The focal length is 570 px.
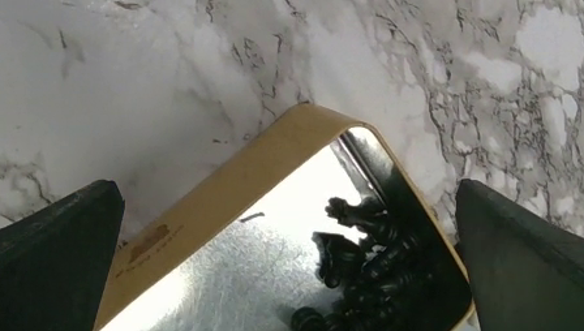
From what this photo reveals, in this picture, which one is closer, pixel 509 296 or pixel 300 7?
pixel 509 296

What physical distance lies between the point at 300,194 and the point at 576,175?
0.18m

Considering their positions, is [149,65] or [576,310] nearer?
[576,310]

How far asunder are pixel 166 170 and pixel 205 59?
0.05 m

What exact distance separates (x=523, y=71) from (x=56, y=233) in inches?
10.34

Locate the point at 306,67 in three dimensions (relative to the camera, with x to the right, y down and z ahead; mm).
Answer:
(7, -45, 253)

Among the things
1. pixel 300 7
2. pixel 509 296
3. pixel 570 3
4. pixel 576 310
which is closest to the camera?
pixel 576 310

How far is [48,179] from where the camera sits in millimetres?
223

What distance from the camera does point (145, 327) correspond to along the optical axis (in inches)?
9.89

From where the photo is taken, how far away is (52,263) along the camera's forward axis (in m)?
0.11

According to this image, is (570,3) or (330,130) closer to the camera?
(330,130)

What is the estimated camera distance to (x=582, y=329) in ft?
0.27

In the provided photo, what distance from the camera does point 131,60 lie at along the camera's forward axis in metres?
0.22

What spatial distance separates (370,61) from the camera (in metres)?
0.26

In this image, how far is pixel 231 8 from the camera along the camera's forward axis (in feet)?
0.77

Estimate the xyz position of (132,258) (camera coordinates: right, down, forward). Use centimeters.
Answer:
(-6.1, 3.5, 22.3)

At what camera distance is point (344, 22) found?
0.833 ft

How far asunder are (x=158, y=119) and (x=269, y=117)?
0.158ft

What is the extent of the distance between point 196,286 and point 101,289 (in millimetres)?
119

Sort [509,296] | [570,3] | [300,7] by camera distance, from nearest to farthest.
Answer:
[509,296] → [300,7] → [570,3]

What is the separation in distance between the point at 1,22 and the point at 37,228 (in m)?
0.13

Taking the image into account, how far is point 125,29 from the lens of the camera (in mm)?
220

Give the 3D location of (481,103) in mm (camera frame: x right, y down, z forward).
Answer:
(101, -33, 295)
